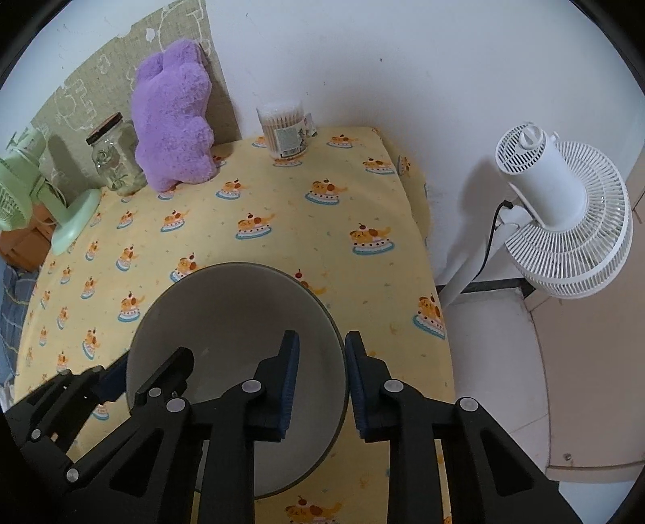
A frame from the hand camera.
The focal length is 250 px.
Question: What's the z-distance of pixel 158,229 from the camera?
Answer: 25.9cm

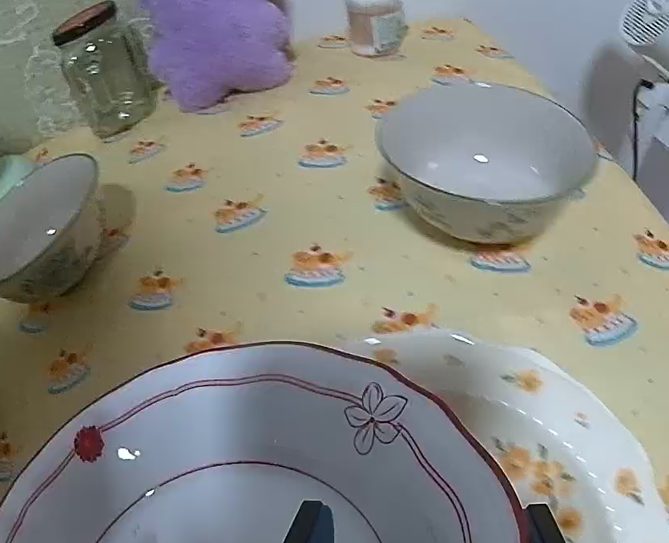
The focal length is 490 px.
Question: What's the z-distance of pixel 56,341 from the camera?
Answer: 32.3cm

